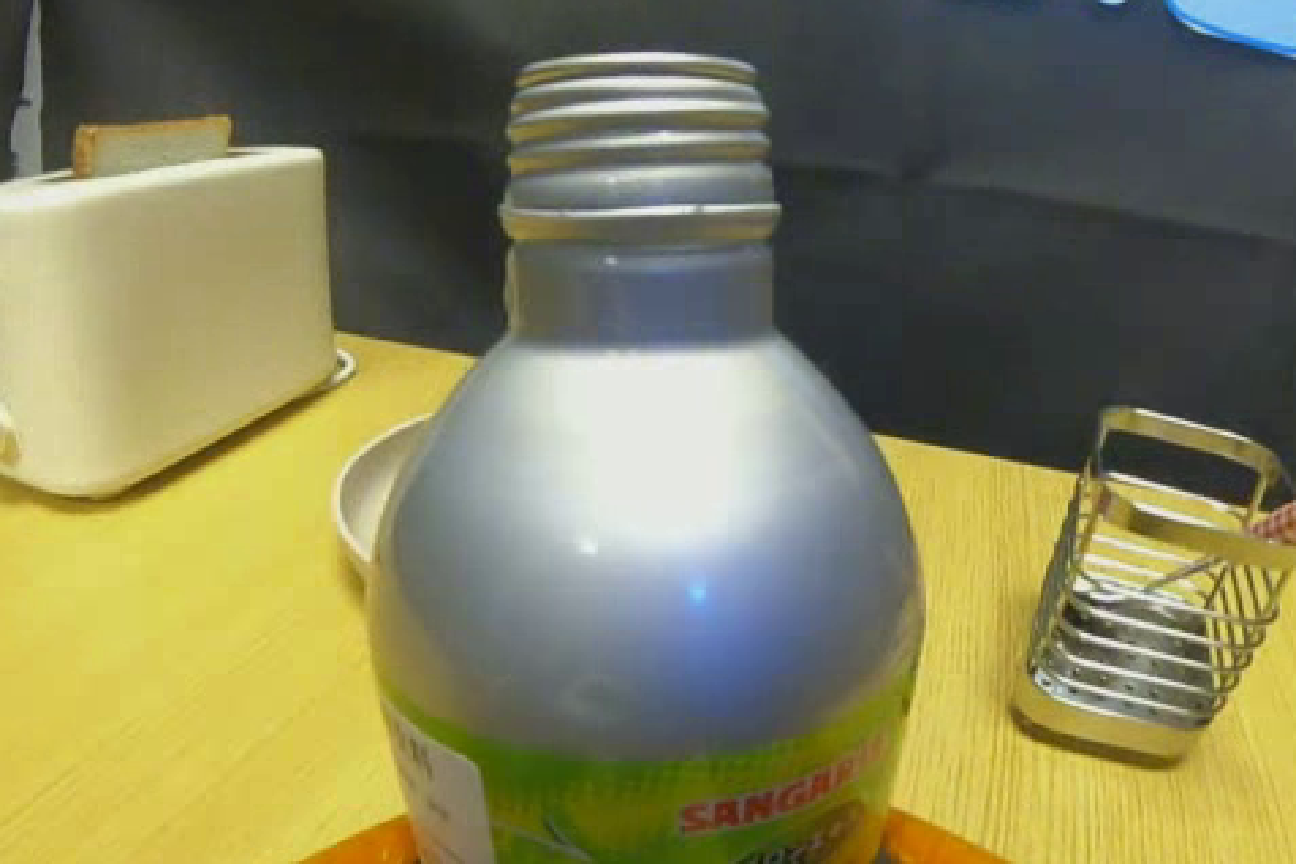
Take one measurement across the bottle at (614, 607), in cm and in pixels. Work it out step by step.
Actual size ≈ 5.6 cm
Endpoints: (377, 657), (917, 545)
Size in pixels = √((917 − 377)² + (657 − 545)²) = 551 px
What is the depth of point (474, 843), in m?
0.088
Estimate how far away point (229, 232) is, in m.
0.416
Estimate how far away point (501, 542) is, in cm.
7.8
